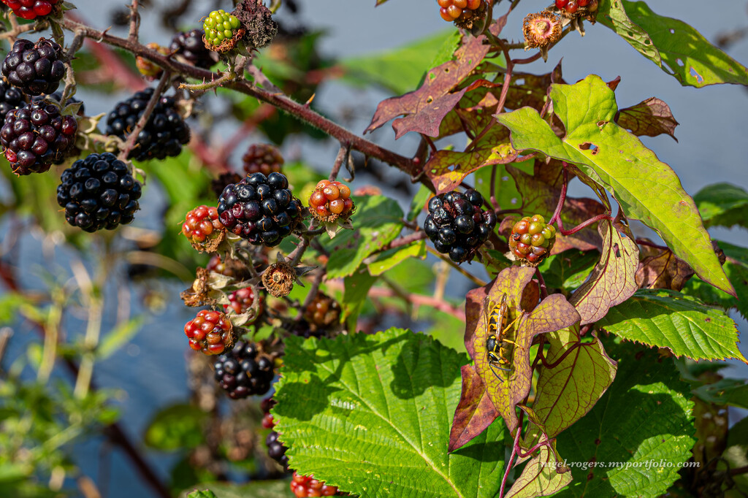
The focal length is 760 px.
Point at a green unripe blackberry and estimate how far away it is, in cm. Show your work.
Pixel: (532, 239)
Endpoints: (521, 260), (542, 217)
Size in the image = sqrt((542 - 521)**2 + (260 - 217)**2) = 48 px
Real size ~ 1.2 cm
Depth = focal length * real size / size in the image = 760 * 1.2 / 48 = 19.0 cm
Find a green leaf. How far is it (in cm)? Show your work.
Pixel: (619, 169)
Endpoints: (552, 97), (734, 290)
Size in the image = sqrt((734 - 552)**2 + (290 - 97)**2) = 265 px
Real size ~ 6.0 cm
Depth = focal length * real size / size in the image = 760 * 6.0 / 265 = 17.2 cm
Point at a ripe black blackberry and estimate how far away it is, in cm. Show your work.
Pixel: (260, 209)
Endpoints: (218, 204), (302, 214)
Size in the image = sqrt((302 - 218)**2 + (214 - 204)**2) = 85 px
Real size ~ 2.1 cm
Depth = focal length * real size / size in the image = 760 * 2.1 / 85 = 18.8 cm
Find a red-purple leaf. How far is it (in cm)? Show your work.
Pixel: (608, 276)
Endpoints: (589, 322), (625, 235)
Size in the image = sqrt((625 - 589)**2 + (322 - 235)**2) = 94 px
Real size ~ 2.3 cm
Depth = focal length * real size / size in the image = 760 * 2.3 / 94 = 18.6 cm
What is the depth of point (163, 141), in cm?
22.8
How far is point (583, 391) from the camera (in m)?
0.185
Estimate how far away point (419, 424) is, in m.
0.214
